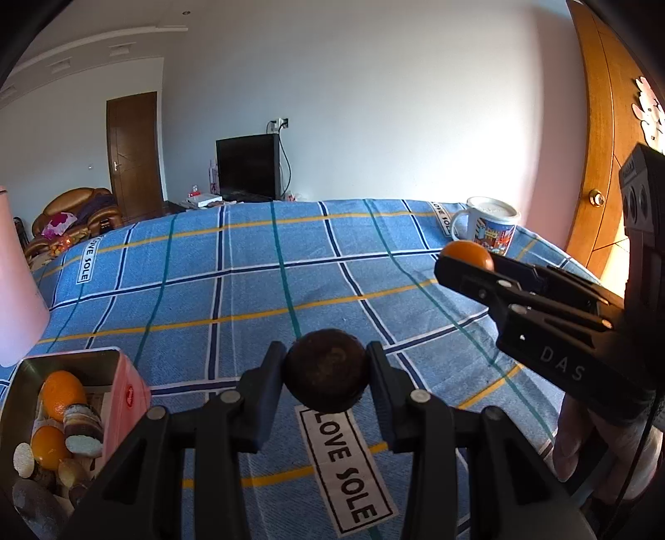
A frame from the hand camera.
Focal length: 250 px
> Determine the physical width of the dark brown round fruit at (326, 376).
1) 0.07 m
2) 0.15 m
3) 0.04 m
4) 0.02 m
3) 0.04 m
> Tell me the distance from the viewpoint to the blue checked cloth at (249, 291).
1) 0.28 m
2) 0.06 m
3) 0.17 m
4) 0.10 m
1) 0.28 m
> What's the range from the camera to the open pink tin at (122, 378)?
1) 0.20 m
2) 0.12 m
3) 0.04 m
4) 0.07 m
2) 0.12 m
